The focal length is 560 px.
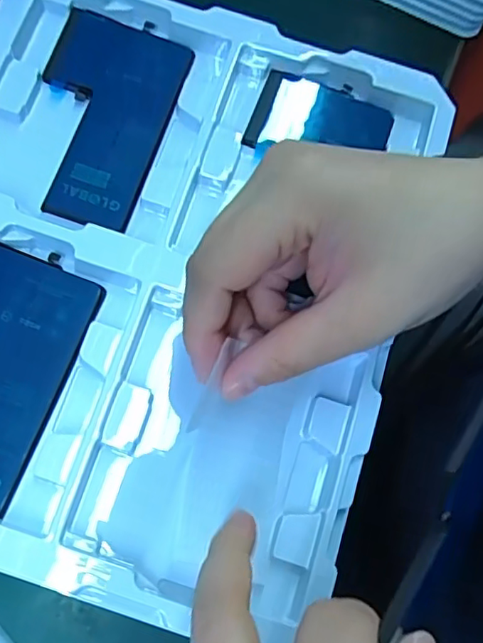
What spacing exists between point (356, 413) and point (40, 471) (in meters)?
0.135

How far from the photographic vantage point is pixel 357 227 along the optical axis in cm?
19.2

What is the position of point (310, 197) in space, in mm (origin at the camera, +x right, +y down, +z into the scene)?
(20, -36, 187)

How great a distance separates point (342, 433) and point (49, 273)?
145 millimetres

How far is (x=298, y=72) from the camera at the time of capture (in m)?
0.308

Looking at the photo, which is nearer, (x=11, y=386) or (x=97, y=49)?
(x=11, y=386)

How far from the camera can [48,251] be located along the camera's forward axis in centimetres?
25.3

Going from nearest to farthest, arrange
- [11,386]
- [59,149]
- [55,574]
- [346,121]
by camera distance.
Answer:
[55,574] < [11,386] < [59,149] < [346,121]

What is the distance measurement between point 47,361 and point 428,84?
0.739 ft

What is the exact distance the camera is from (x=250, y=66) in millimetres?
308

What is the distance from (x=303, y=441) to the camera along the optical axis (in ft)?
0.798

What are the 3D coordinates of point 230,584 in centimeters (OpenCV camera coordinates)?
(-0.3, 8.0, 15.9)

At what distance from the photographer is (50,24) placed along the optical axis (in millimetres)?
300

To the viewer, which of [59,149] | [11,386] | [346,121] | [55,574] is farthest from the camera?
[346,121]

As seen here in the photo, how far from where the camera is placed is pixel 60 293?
24.3 centimetres

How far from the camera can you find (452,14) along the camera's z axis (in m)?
0.410

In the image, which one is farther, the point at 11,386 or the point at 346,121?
the point at 346,121

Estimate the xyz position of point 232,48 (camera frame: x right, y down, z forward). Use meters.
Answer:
(-0.007, -0.130, 0.306)

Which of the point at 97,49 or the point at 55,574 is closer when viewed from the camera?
the point at 55,574

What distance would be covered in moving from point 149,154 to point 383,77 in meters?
0.120

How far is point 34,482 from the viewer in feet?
0.679

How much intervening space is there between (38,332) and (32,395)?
28 millimetres

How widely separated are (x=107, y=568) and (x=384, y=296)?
0.463ft
